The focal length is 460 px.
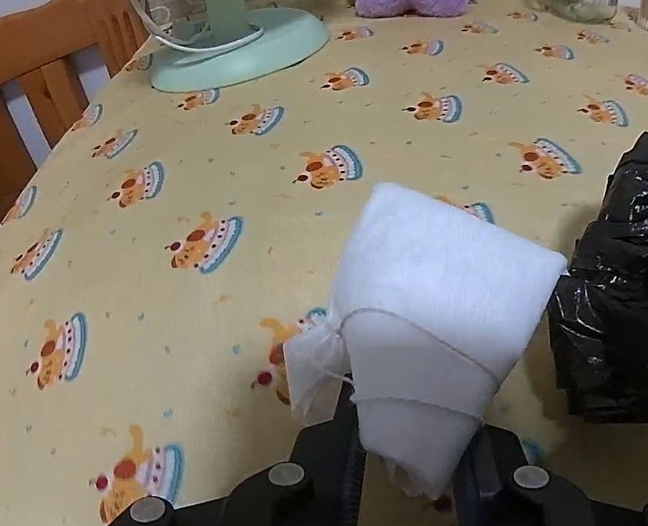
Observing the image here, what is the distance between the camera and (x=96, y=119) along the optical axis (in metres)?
0.350

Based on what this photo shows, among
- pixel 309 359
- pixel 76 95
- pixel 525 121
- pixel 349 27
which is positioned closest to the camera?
pixel 309 359

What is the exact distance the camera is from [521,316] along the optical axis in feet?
0.343

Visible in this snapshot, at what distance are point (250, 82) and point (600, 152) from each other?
0.260 meters

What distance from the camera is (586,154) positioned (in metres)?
0.220

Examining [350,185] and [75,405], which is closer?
[75,405]

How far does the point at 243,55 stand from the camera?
0.348 m

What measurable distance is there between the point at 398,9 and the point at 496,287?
408 millimetres

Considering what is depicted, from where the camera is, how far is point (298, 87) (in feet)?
1.043

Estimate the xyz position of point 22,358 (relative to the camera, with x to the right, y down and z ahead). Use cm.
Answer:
(-14.7, 4.3, 18.1)

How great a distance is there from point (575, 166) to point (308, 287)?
155 millimetres

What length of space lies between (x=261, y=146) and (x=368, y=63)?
0.130 metres

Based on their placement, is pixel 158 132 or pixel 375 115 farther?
pixel 158 132

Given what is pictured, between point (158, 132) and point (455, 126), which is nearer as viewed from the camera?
point (455, 126)

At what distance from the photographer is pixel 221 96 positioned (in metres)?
0.330

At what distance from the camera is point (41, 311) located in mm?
199

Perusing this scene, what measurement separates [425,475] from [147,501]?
55 millimetres

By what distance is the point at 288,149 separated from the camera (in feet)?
0.850

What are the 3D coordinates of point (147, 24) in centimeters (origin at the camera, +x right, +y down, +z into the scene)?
(-14.6, -18.5, 30.5)

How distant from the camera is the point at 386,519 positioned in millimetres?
117

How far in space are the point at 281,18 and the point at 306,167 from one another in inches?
9.61

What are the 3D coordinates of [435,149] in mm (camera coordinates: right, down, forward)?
(59, -62, 237)

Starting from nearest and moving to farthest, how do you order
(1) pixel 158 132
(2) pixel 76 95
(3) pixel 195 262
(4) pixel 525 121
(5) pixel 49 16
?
(3) pixel 195 262
(4) pixel 525 121
(1) pixel 158 132
(5) pixel 49 16
(2) pixel 76 95
